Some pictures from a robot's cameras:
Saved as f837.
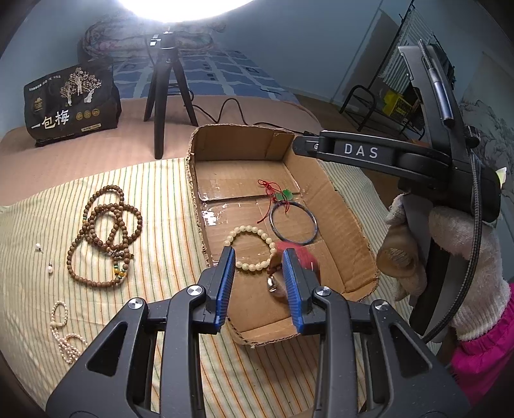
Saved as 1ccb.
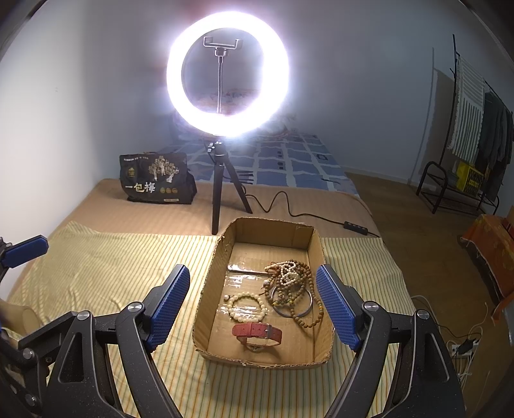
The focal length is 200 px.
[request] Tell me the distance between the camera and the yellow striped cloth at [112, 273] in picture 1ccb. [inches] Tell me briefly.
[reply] Maybe 12.6 inches.
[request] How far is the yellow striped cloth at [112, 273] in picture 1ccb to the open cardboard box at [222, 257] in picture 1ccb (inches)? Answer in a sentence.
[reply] I'd say 9.5 inches.
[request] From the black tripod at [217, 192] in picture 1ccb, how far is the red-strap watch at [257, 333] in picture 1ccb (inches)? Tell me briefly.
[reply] Around 12.1 inches.
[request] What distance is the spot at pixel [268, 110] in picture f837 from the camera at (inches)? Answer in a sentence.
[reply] It's roughly 18.9 inches from the lens.
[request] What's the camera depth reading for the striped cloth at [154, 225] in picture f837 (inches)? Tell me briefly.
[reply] Around 8.3 inches.
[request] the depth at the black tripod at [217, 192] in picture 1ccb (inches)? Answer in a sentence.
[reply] The depth is 17.0 inches.
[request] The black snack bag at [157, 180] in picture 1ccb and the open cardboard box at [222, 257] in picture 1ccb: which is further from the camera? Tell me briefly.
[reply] Farther: the black snack bag
